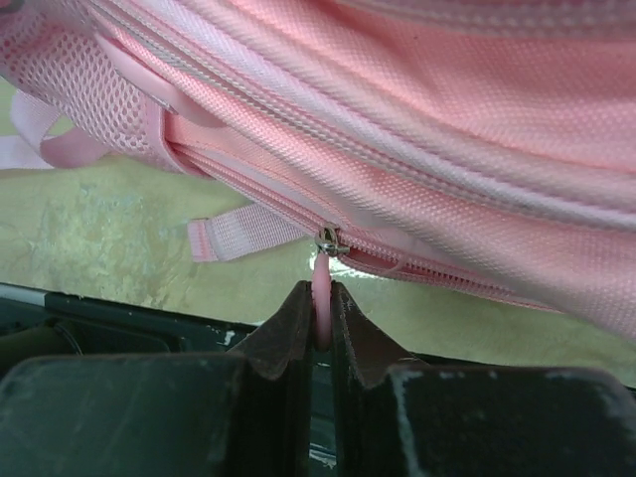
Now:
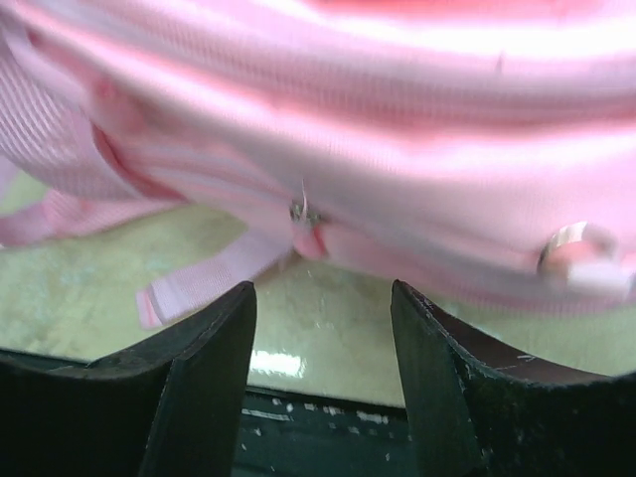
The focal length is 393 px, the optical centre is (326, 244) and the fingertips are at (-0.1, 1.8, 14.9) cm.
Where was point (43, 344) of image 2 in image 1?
[155, 299]
